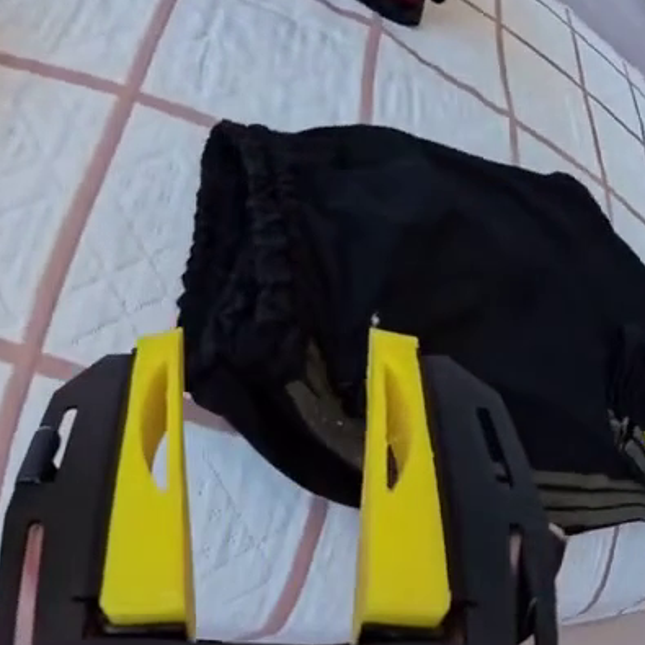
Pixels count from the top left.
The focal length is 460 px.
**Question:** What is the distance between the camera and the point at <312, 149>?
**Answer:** The point at <312, 149> appears at a camera distance of 11.6 inches.

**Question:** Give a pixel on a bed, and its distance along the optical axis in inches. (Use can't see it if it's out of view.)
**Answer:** <4, 82>, 9.4 inches

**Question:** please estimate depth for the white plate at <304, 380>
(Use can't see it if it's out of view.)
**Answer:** can't see it

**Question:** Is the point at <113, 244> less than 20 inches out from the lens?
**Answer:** yes

